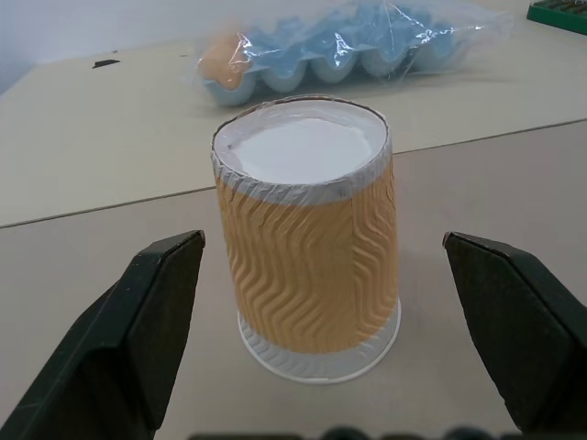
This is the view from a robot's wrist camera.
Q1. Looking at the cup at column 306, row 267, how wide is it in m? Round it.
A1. 0.06 metres.

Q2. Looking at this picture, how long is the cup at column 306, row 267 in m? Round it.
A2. 0.11 metres.

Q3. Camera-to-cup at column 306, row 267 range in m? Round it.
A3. 0.11 metres.

